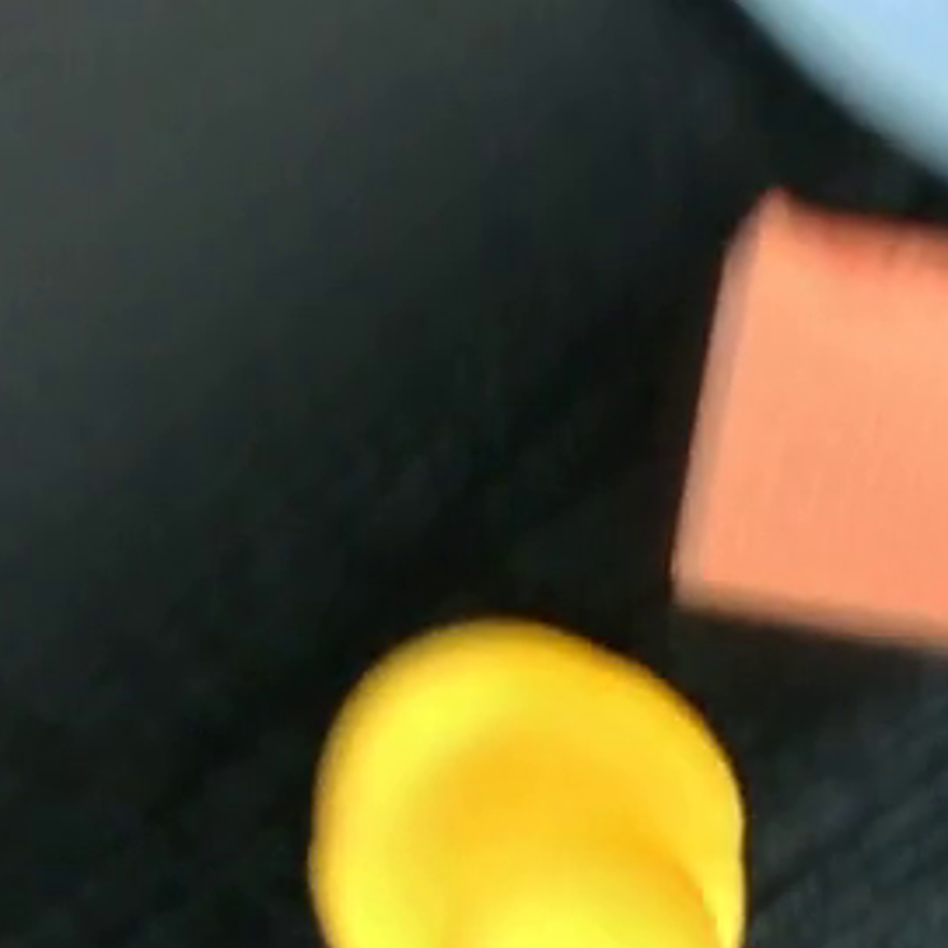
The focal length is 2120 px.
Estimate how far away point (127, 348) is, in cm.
26.8
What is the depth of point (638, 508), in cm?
26.9
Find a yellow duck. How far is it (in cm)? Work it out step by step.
Position in the image: (526, 816)
Opposite edges: (316, 812), (741, 914)
Size in pixels = √((741 - 316)² + (914 - 812)²) = 437 px
True size ≈ 5.2 cm
Distance from the camera = focal length · true size / size in pixels = 2120 · 5.2 / 437 = 25.2 cm
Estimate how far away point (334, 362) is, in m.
0.268
